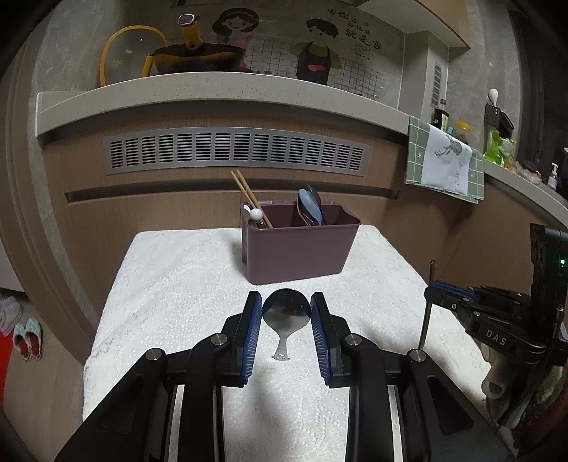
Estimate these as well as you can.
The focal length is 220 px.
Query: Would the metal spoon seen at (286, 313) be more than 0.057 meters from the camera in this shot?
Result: yep
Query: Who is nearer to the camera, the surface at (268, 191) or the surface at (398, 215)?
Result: the surface at (268, 191)
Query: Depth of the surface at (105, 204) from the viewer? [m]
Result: 0.360 meters
